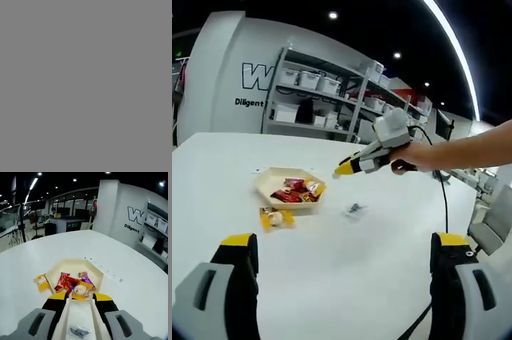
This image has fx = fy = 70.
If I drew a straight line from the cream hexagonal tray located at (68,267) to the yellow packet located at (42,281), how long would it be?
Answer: 5.5 inches
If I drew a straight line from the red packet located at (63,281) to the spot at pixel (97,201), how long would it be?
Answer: 108.0 inches
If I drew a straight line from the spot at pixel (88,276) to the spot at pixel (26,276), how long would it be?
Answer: 11.0 inches
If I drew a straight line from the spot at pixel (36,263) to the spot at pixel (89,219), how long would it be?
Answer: 104.5 inches
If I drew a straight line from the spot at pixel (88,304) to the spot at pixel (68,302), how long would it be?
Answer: 6.7 inches
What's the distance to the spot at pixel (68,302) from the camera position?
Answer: 3.0 inches
